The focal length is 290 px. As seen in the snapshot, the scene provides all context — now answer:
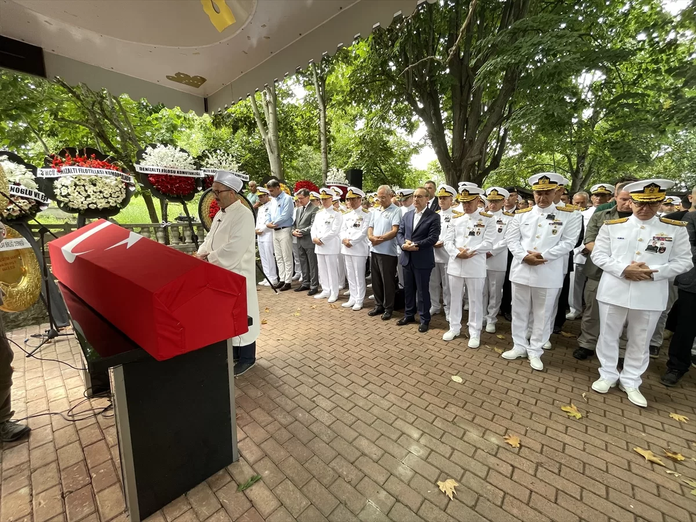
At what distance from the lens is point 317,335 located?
4.88 m

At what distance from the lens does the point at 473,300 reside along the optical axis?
4562mm

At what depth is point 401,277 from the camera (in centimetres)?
623

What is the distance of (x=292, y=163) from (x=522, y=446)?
18124 mm

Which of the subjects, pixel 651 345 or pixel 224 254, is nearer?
pixel 224 254

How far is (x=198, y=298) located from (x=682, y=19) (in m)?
12.6

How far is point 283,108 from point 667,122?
1502 cm

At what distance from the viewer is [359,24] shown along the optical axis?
2252mm

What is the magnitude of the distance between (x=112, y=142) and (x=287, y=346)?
14.7m

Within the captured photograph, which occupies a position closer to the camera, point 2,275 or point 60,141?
point 2,275

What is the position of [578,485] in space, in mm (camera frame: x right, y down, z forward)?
(1715, 1672, 2188)

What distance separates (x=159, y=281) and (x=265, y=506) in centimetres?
167

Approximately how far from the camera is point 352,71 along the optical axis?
1130cm

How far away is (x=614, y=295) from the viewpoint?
3.28 m

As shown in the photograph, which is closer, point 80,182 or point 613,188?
point 80,182

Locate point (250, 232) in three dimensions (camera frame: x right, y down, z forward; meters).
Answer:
(-1.16, -0.34, 3.53)

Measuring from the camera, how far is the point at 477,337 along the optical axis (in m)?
4.52

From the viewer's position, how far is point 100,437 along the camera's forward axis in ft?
8.66

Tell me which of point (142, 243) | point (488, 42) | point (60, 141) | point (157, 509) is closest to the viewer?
point (157, 509)

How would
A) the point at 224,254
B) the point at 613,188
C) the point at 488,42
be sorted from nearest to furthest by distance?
the point at 224,254 < the point at 613,188 < the point at 488,42

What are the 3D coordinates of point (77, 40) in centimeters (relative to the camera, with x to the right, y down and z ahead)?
(-262, -213, 285)

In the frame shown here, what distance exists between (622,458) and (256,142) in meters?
17.6

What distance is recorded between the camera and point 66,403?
3.10 metres
